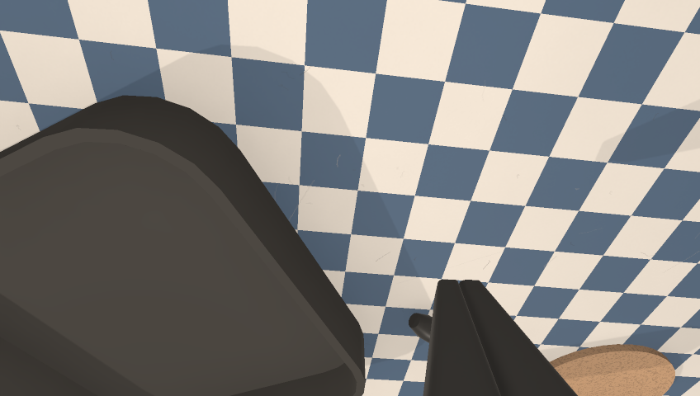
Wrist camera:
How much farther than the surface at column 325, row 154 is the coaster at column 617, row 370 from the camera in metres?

~0.076 m.

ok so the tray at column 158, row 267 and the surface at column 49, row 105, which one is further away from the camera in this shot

The tray at column 158, row 267.

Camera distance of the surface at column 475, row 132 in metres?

~0.127 m.

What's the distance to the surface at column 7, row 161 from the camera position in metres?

~0.104 m.

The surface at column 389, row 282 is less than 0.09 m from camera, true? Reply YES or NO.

NO.

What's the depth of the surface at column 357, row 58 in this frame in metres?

~0.112 m.

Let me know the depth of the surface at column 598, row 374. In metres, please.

~0.209 m.

